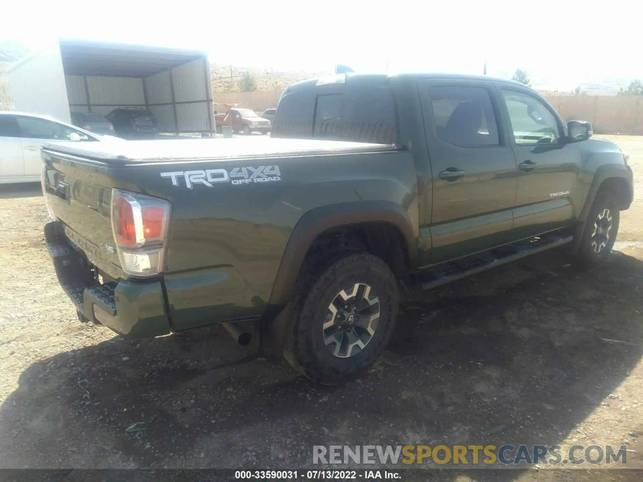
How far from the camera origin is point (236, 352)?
3627 mm

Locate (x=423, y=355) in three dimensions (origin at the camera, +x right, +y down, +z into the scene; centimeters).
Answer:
(76, 86, 360)

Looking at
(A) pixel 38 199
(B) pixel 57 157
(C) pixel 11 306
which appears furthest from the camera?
(A) pixel 38 199

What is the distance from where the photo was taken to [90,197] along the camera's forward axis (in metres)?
2.57

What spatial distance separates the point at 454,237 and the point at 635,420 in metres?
1.59

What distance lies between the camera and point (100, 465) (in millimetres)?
2488

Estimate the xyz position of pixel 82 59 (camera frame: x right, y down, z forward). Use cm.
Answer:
(-865, -657, 1739)

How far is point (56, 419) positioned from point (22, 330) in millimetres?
1342

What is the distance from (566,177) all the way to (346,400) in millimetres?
3092

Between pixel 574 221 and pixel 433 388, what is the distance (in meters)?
2.78

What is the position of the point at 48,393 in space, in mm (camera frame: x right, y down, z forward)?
(-1742, 972, 3070)

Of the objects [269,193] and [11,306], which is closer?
[269,193]

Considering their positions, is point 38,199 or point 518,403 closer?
point 518,403

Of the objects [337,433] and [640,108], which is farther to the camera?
[640,108]

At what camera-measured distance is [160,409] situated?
9.65 feet

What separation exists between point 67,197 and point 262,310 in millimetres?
1382

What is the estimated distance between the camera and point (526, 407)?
2.98 metres

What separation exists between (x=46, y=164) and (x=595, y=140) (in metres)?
5.12

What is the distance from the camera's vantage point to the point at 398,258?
3.39 metres

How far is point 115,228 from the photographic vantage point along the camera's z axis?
2.32m

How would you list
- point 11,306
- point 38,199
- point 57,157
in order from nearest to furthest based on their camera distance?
point 57,157, point 11,306, point 38,199

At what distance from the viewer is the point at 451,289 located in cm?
492

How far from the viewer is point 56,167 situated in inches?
120
